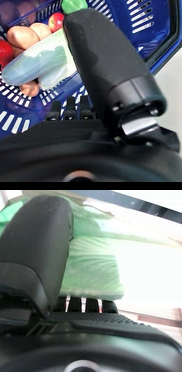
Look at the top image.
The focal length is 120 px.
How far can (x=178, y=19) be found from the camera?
0.745ft

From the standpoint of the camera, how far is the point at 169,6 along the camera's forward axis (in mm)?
232

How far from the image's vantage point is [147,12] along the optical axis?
0.882ft

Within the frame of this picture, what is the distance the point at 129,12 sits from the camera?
0.299 m
